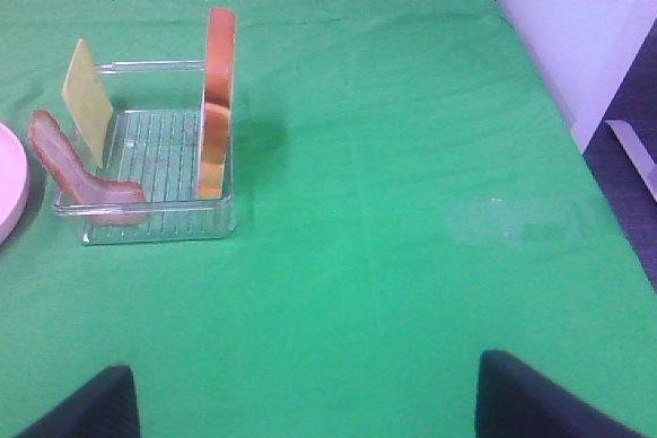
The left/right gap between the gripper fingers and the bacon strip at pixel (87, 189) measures 0.160 m to the left.
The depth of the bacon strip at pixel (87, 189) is 0.448 m.
